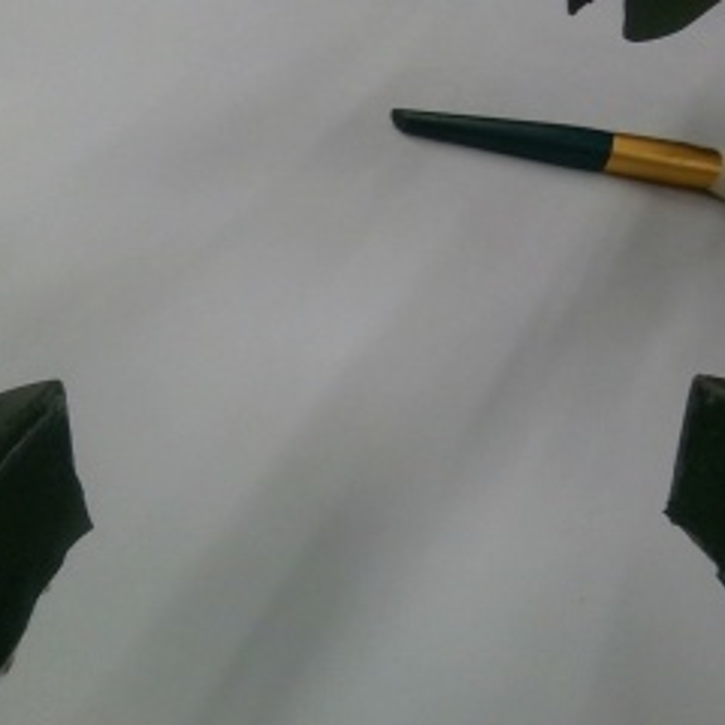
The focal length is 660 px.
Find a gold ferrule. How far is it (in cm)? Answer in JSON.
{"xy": [654, 158], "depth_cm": 28.7}
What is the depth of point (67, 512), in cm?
8.5
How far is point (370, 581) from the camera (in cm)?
18.3
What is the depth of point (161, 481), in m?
0.196
